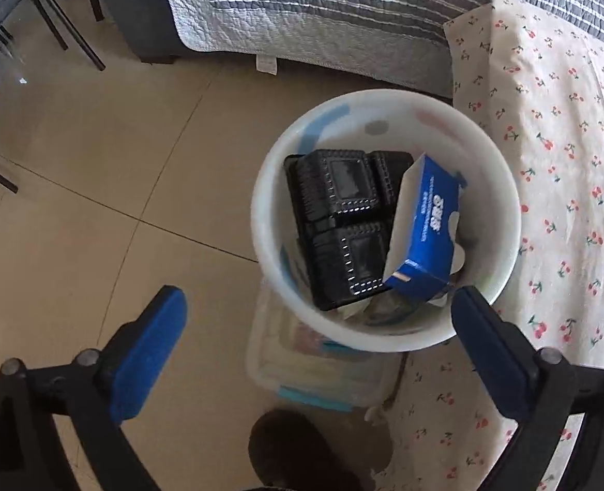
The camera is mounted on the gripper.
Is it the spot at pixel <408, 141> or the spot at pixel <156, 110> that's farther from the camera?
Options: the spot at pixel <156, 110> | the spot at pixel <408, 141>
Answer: the spot at pixel <156, 110>
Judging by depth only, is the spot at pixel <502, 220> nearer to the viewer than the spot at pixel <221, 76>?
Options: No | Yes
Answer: Yes
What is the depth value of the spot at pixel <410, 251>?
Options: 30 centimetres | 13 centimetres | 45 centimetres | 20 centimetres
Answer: 20 centimetres
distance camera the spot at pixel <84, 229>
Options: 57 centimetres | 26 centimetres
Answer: 57 centimetres
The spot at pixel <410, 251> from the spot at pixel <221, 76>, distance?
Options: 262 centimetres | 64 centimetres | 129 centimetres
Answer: 64 centimetres
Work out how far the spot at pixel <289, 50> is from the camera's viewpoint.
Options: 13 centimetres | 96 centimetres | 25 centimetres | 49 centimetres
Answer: 49 centimetres
